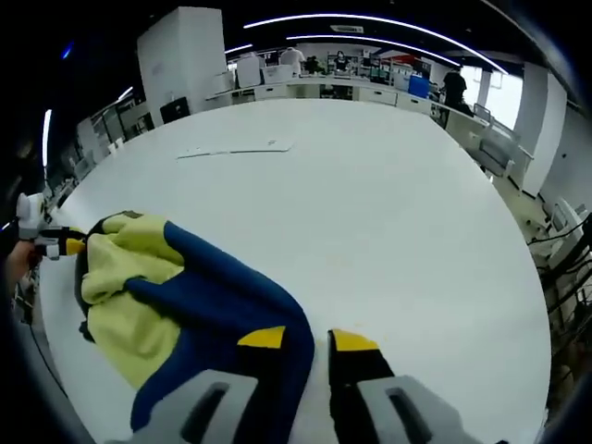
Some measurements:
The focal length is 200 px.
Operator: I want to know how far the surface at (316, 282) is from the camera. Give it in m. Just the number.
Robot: 0.161
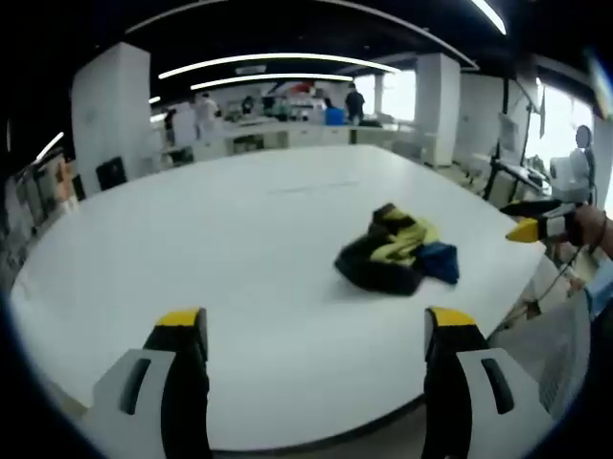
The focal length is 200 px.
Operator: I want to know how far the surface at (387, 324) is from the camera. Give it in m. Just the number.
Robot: 0.234
